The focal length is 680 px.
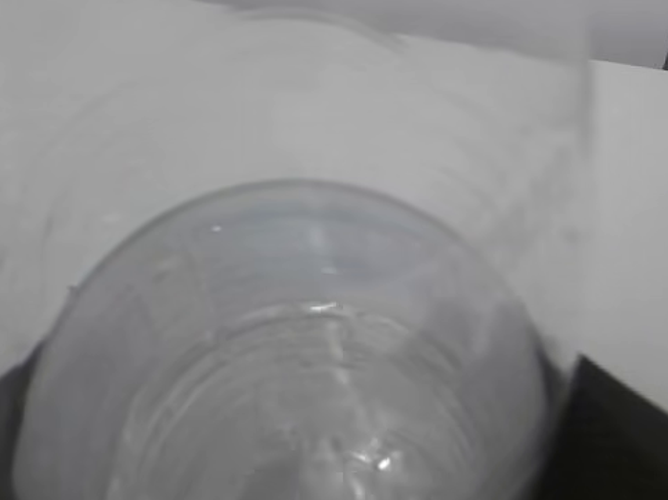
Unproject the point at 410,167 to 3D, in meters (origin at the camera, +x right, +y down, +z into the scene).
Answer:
(0.033, -0.036, 0.296)

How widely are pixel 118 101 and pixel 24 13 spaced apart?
0.12 m

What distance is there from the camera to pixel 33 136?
324 mm

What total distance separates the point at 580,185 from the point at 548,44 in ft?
0.34

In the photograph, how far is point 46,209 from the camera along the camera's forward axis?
29.1 centimetres

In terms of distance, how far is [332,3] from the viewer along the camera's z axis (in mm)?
378

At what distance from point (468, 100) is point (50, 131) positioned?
203 millimetres

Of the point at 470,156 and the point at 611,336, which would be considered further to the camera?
the point at 470,156

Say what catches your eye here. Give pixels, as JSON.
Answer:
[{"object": "bottle", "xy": [286, 354]}]

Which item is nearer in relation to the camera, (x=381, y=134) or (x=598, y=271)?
(x=598, y=271)

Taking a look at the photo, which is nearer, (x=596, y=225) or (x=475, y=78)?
(x=596, y=225)

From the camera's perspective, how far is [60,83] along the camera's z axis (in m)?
0.35

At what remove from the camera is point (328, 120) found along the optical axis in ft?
1.05

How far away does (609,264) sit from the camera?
24.9cm

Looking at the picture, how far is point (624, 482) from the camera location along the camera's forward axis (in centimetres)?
8.0

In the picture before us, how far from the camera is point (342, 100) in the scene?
32.9cm

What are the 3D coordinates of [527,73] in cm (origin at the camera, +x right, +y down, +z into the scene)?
(9.3, -8.5, 32.7)

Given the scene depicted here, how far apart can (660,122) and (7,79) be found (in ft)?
1.06
